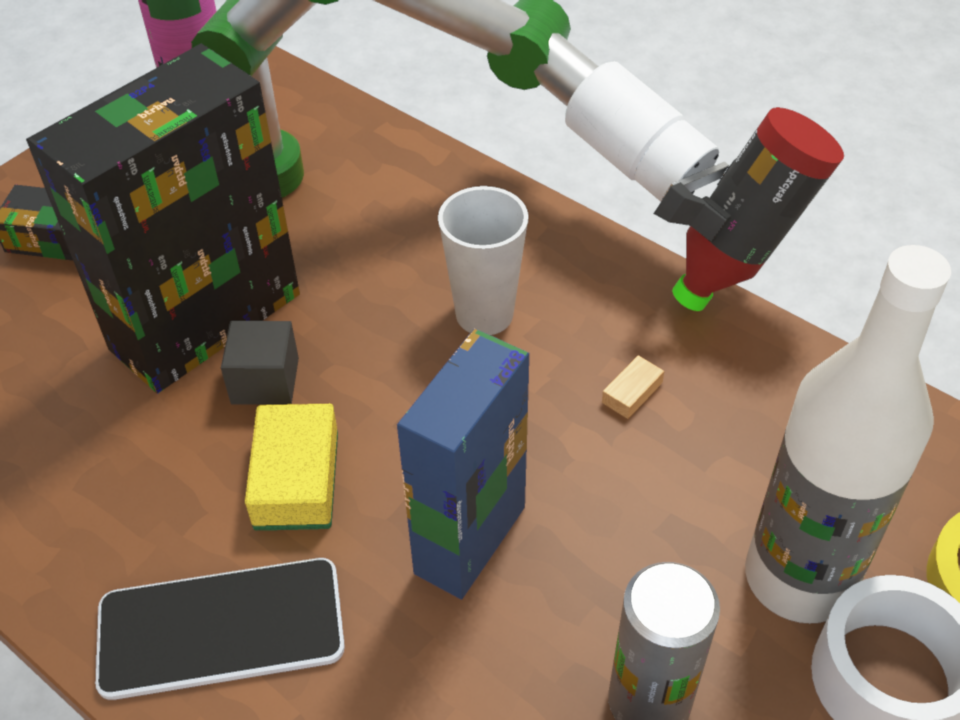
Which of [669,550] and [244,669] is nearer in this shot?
[244,669]

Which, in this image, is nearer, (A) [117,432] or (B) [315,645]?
(B) [315,645]

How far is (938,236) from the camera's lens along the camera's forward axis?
90.03 inches

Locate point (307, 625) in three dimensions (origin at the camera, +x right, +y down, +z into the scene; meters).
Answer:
(-0.115, 0.176, 0.786)

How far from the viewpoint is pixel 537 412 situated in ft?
2.98

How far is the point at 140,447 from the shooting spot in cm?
89.1

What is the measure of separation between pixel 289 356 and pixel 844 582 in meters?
0.43

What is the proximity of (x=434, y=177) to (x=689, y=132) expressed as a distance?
0.26 m

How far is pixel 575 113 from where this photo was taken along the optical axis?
0.94 metres

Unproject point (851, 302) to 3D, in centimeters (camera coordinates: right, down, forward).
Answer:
(68.5, -10.6, 217.9)

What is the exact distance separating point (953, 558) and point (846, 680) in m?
0.14

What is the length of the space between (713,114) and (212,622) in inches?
78.73

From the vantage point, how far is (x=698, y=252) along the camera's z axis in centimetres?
91.4

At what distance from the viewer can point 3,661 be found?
174.3 centimetres

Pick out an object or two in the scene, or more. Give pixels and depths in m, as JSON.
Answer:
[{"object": "phone", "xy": [218, 628], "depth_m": 0.785}, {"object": "block", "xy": [632, 387], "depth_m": 0.903}]

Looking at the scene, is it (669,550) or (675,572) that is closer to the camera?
(675,572)

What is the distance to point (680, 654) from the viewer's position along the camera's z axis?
25.47 inches

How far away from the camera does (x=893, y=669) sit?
0.77m
